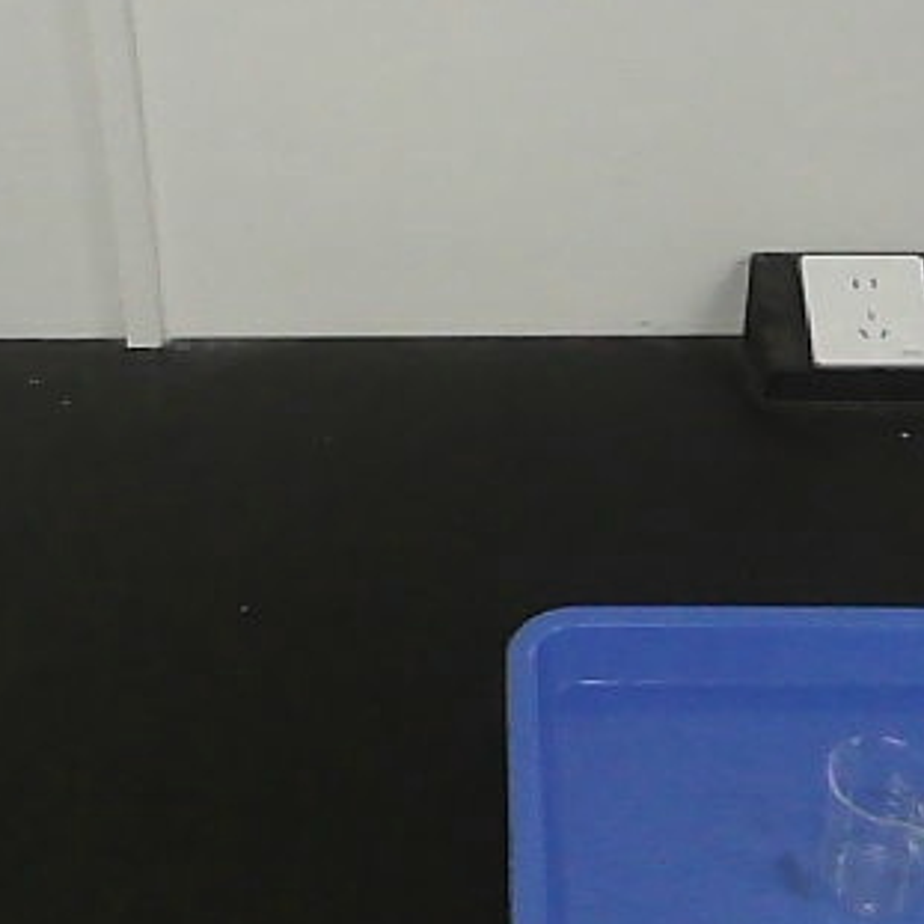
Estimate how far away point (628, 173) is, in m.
1.017
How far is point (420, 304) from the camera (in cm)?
106.0
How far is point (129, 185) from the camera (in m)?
1.001
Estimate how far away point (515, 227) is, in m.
1.038
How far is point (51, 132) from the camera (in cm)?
99.8
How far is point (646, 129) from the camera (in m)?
1.004
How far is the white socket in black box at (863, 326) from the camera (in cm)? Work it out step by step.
Actual span: about 10.9 cm
Opposite edges: (863, 251), (863, 402)
Apparent span = 402 - 251 = 151 px
Focal length: about 1460 px
Distance from the camera = focal length * actual span / apparent span = 1460 * 10.9 / 151 = 105.4 cm
